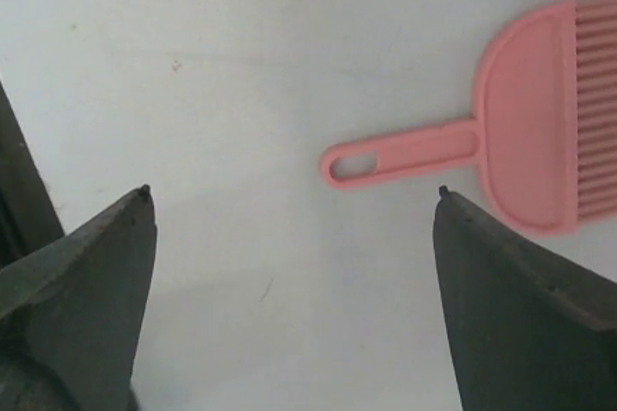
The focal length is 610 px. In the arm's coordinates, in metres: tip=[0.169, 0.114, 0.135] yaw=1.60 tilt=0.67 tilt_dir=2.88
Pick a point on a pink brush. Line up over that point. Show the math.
Pink brush: at (561, 110)
Spot straight below the gripper: (231, 96)
Offset right in the image ≈ 0.167 m
Offset up in the image ≈ -0.014 m
Image right, in the arm's axes = (cos(yaw), sin(yaw)) = (cos(1.60), sin(1.60)) = (-0.029, 1.000)
Image up, in the arm's axes = (-sin(yaw), cos(yaw)) = (-1.000, -0.029)
Move = offset right × image right + offset up × image up = 0.167 × (-0.029, 1.000) + (-0.014) × (-1.000, -0.029) = (0.009, 0.167) m
New position = tip + move = (0.169, 0.114) + (0.009, 0.167) = (0.178, 0.281) m
Length of the move = √(0.009² + 0.167²) = 0.167 m
Lined up before the move (within 0.02 m)? 0.167 ≥ 0.02, so no
